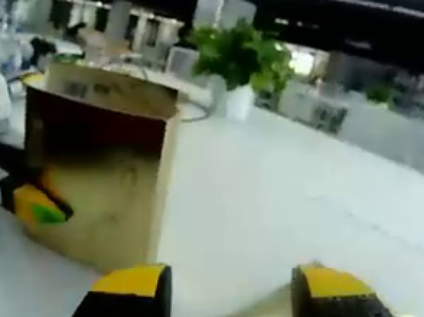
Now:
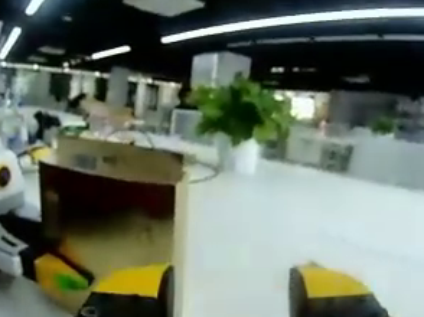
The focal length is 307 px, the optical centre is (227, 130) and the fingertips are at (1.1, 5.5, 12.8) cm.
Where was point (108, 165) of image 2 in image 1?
[99, 95]
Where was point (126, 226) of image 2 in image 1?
[111, 162]
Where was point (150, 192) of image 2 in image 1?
[139, 126]
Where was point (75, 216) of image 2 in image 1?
[60, 147]
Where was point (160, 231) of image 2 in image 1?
[145, 171]
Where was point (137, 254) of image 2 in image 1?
[119, 193]
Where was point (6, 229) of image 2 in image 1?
out of view
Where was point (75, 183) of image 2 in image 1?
[62, 111]
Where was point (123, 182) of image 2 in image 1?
[112, 113]
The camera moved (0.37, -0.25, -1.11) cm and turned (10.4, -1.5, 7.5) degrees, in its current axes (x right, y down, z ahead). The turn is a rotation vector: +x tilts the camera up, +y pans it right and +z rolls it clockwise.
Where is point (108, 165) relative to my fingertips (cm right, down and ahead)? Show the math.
Same point in image 1: (99, 95)
Lens distortion: too large to triangulate
Estimated depth ≈ 24.3 cm
Right of the camera ≈ -9.9 cm
Down from the camera ≈ 3.0 cm
Offset = (right, down, depth) - fingertips = (-9.9, 3.0, 24.3) - (1.1, 5.5, 12.8) = (-11.0, -2.5, 11.5) cm
Would the fingertips close on that exact spot? no
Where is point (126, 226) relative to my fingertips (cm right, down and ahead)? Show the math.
Same point in image 1: (111, 162)
Lens distortion: too large to triangulate
Estimated depth ≈ 21.5 cm
Right of the camera ≈ -7.6 cm
Down from the camera ≈ 7.3 cm
Offset = (right, down, depth) - fingertips = (-7.6, 7.3, 21.5) - (1.1, 5.5, 12.8) = (-8.7, 1.8, 8.7) cm
Would the fingertips close on that exact spot? no
